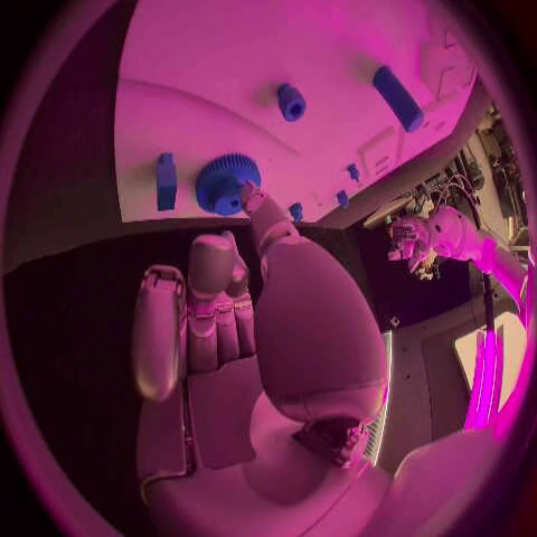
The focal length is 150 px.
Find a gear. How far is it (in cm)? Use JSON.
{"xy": [228, 182], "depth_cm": 11.0}
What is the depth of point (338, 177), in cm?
19.6
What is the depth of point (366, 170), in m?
0.19
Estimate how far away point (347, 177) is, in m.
0.20
